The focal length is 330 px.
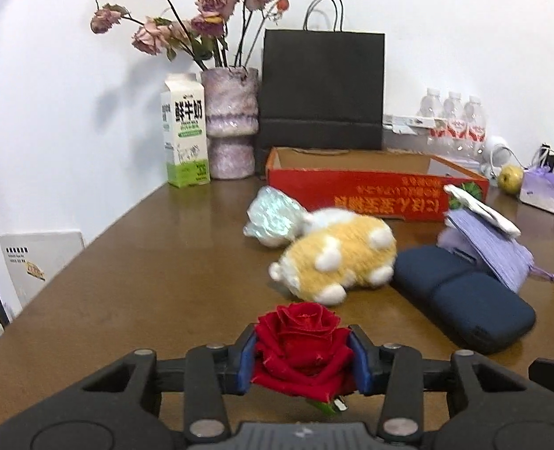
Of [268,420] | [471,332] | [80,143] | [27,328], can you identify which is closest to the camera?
[268,420]

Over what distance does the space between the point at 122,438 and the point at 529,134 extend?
1.075m

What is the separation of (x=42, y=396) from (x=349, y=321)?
23.4 cm

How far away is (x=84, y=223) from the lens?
0.874m

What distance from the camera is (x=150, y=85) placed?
2.439 ft

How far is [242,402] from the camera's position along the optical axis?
6.75 inches

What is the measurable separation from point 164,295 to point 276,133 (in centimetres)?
47.8

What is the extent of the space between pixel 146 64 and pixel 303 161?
485 millimetres

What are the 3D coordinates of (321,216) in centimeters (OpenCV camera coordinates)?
(4.4, -0.8, 32.8)

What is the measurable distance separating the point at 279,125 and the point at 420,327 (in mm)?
537

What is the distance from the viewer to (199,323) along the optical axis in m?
0.244

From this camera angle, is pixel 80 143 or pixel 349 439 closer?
pixel 349 439

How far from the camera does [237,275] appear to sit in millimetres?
315

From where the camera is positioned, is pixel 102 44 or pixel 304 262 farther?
pixel 102 44

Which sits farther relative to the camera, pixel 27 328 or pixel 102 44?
pixel 102 44

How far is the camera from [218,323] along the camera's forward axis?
24.4 centimetres

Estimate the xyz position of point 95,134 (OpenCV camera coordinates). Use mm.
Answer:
(-498, -254, 786)

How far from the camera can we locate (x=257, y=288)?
0.291 metres

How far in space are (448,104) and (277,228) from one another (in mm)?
657

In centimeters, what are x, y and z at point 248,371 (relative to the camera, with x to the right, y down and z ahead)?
(-1.1, 5.0, 10.5)

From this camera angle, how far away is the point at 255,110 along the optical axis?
26.30 inches

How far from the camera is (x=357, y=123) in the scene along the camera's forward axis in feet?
2.147

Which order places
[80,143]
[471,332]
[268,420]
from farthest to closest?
1. [80,143]
2. [471,332]
3. [268,420]
